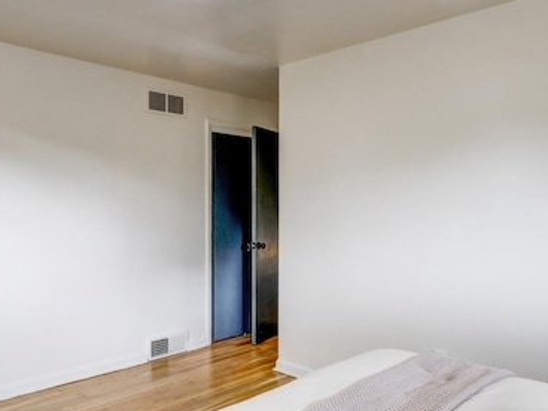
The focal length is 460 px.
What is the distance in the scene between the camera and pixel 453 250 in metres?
2.75

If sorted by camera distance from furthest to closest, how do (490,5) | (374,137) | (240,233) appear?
(240,233) > (374,137) > (490,5)

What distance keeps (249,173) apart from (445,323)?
8.88 ft

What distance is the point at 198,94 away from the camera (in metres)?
4.37

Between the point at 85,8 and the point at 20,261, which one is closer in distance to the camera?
the point at 85,8

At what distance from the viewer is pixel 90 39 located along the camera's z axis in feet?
10.3

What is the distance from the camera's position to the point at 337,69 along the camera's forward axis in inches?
132

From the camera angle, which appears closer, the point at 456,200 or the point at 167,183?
the point at 456,200

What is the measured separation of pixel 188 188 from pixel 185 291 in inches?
37.3

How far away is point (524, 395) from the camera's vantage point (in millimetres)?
1616

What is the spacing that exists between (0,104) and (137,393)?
2.21 m

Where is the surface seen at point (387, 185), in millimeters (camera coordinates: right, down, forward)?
(743, -128, 3045)

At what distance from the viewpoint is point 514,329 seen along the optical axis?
2.52 metres

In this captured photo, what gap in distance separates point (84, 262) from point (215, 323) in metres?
1.47

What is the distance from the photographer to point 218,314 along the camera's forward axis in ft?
14.9

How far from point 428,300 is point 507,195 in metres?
0.77

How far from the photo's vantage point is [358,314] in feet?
10.5

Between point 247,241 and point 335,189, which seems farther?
point 247,241

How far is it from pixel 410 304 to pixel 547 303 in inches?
30.3

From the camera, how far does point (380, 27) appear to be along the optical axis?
292 cm

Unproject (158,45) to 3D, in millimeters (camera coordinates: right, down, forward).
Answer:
(-791, -1093, 3222)

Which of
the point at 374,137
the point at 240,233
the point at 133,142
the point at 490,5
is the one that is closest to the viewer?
the point at 490,5

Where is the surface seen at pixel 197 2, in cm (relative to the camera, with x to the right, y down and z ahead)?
(-41, -109, 254)
